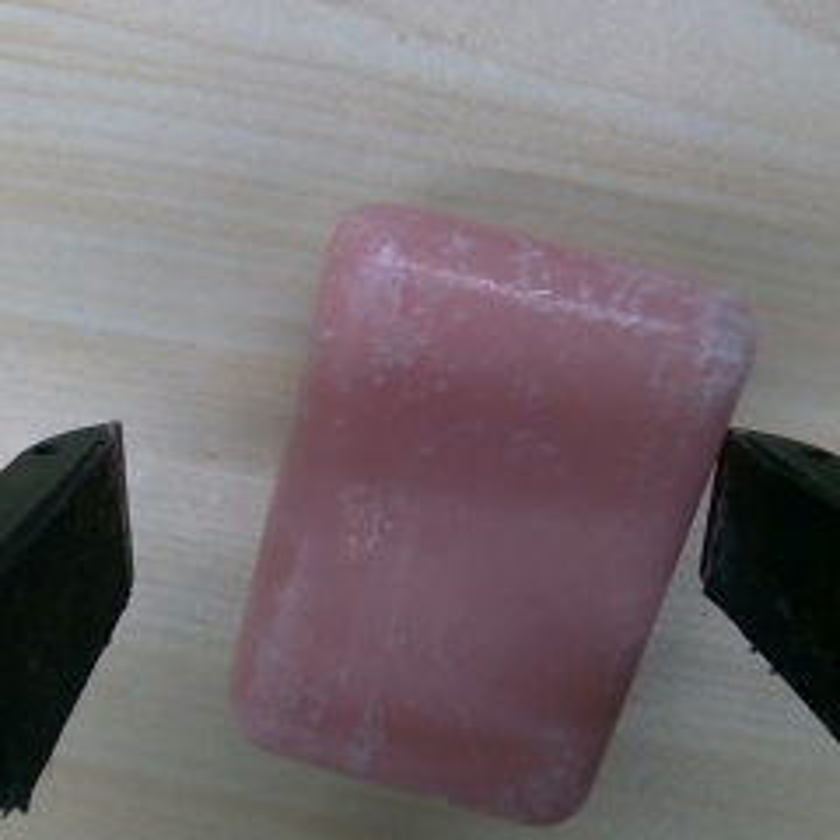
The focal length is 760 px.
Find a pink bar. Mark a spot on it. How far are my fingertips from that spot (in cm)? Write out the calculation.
Where the fingertips would meet: at (408, 463), depth ≈ 11.2 cm
Pink bar: at (526, 372), depth ≈ 8.9 cm
Ahead = object depth - fingertip depth = 8.9 - 11.2 = -2.3 cm
Right of the fingertips ≈ 1.2 cm
Down from the fingertips ≈ -1.2 cm
Distance = √(ahead² + right² + down²) = √((-2.3)² + 1.2² + (-1.2)²) = 2.9 cm
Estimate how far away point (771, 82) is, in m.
0.106
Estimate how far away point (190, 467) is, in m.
0.129
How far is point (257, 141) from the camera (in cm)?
11.6
